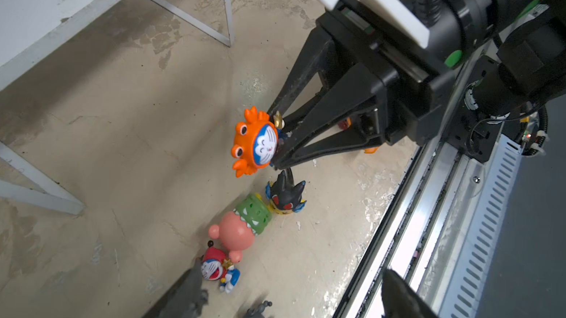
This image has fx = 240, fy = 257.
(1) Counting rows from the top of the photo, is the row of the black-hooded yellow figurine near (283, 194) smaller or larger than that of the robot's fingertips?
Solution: smaller
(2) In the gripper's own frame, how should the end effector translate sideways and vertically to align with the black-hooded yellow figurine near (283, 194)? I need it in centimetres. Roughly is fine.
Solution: 1 centimetre left, then 7 centimetres down
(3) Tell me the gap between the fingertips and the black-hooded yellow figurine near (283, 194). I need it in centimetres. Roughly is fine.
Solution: 16 centimetres
